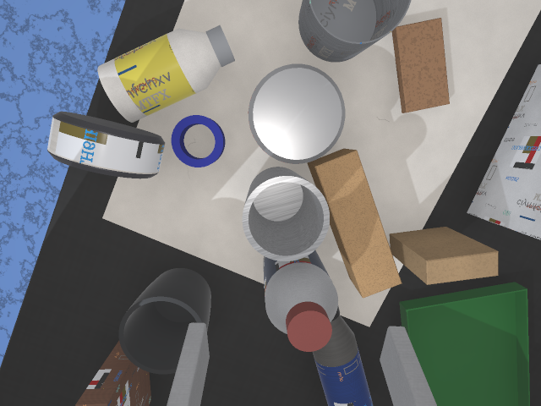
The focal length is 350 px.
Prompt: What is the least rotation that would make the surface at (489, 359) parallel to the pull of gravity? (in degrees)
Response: Approximately 90 degrees.

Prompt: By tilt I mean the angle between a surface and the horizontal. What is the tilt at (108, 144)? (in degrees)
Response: Approximately 19 degrees.

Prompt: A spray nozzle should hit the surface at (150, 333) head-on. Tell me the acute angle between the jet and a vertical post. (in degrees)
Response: Approximately 87 degrees.

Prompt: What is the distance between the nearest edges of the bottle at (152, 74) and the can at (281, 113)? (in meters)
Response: Approximately 0.028 m.

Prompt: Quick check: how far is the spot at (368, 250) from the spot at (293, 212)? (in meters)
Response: Approximately 0.081 m.

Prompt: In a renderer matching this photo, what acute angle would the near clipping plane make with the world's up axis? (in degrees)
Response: Approximately 79 degrees.

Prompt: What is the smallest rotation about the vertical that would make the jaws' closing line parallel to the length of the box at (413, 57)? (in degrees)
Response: Approximately 78 degrees.

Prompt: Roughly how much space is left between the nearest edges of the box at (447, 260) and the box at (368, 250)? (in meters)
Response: Approximately 0.010 m.

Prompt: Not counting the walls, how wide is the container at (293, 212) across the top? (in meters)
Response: Approximately 0.054 m.

